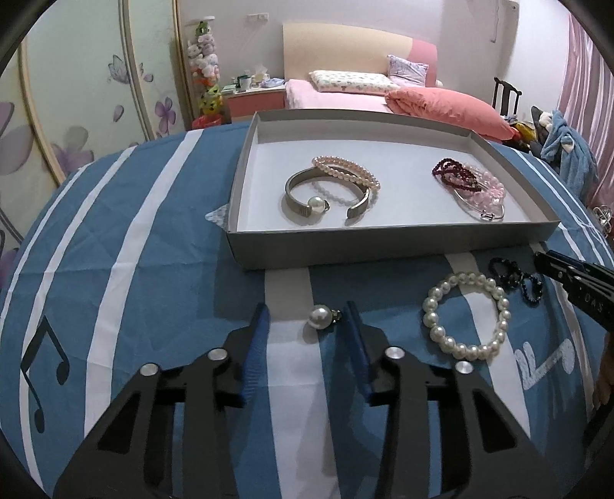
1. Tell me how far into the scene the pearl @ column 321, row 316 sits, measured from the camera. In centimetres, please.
Somewhere near 12 centimetres.
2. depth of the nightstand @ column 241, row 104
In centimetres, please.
Somewhere near 155 centimetres.
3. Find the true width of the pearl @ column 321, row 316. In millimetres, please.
Around 12 millimetres, I'd say.
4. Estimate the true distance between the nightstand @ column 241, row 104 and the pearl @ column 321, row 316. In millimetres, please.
roughly 1910 millimetres
